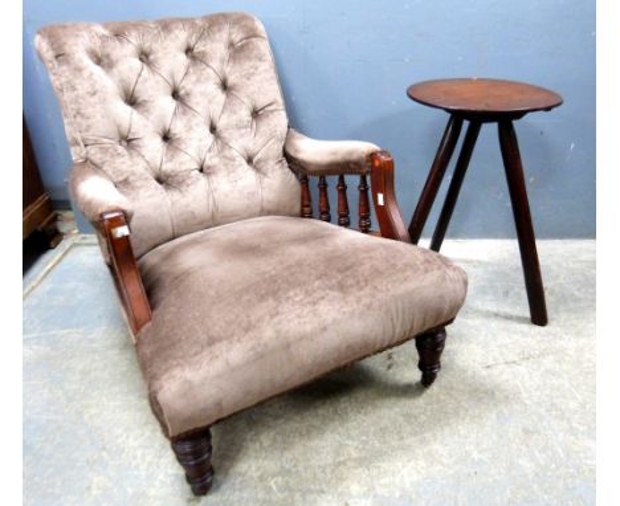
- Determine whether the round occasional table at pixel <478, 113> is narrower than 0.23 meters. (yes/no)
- No.
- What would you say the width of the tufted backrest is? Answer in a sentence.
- That'd be about 0.49 meters.
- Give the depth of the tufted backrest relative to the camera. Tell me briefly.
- Somewhere near 1.65 meters.
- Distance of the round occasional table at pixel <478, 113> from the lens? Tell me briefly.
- 1.54 meters.
